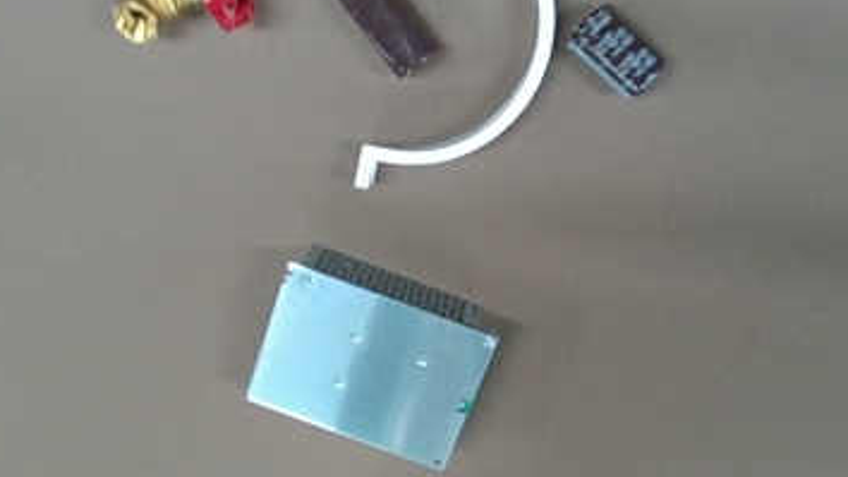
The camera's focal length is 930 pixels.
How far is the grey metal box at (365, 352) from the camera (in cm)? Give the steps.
True size ≈ 12.9 cm
Endpoints: (271, 317), (475, 394)
Size in the image = √((475 - 271)² + (394 - 317)²) = 218 px
Depth = focal length × true size / size in the image = 930 × 12.9 / 218 = 55.0 cm
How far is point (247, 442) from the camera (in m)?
0.623
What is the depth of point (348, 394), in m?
0.561
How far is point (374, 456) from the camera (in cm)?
61.4
